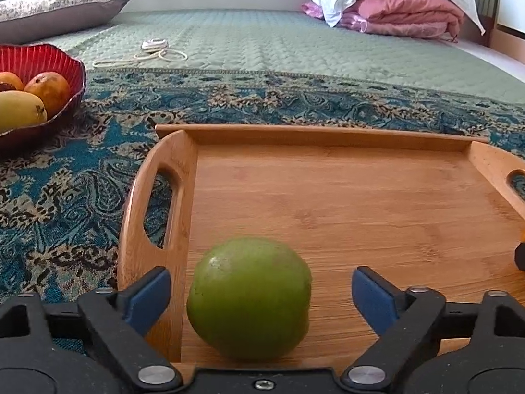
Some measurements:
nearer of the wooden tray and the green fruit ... the green fruit
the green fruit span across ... 5 cm
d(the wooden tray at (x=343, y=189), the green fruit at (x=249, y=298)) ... 18 cm
